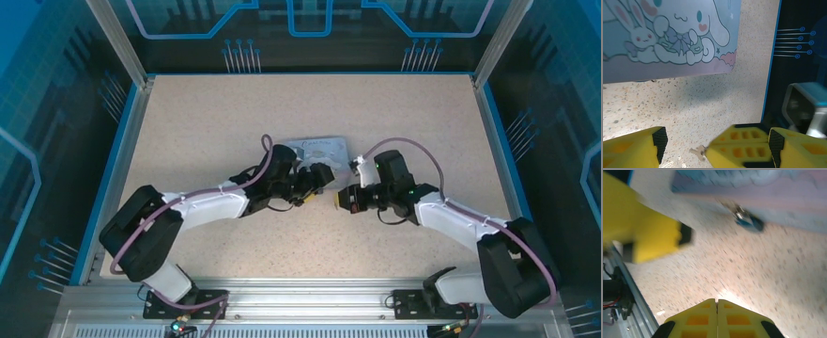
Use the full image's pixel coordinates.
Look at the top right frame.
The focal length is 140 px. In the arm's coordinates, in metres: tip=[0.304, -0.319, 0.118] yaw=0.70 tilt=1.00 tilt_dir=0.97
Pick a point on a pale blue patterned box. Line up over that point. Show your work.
Pale blue patterned box: pixel (673, 35)
Going straight down, the gripper lands at: (638, 101)
Gap right in the image ~ -0.007 m (measured in the arm's xy plane; from this camera angle, the point appears right of the landing spot)
Gap up in the image ~ 0.065 m
Image right, in the arm's axes = (cos(yaw), sin(yaw)) = (cos(0.70), sin(0.70)) = (0.765, 0.644)
Image up, in the arm's axes = (-sin(yaw), cos(yaw)) = (-0.644, 0.765)
Move = gap right * image right + gap up * image up = -0.007 * (0.765, 0.644) + 0.065 * (-0.644, 0.765) = (-0.047, 0.045) m
Goal = tip + move = (0.304, -0.319) + (-0.047, 0.045) = (0.257, -0.274) m
Length of the move = sqrt((-0.047)**2 + 0.045**2) = 0.065 m
Lined up to begin with (within 0.02 m)? 0.065 >= 0.02, so no
